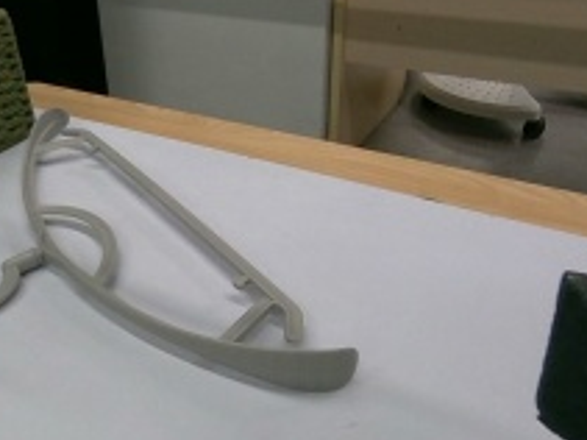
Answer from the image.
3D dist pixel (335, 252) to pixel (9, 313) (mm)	218
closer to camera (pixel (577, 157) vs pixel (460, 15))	pixel (460, 15)
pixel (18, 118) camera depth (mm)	556
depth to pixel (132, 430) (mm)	290
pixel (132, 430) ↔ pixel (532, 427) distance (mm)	192
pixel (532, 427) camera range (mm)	303
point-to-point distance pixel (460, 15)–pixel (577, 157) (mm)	629
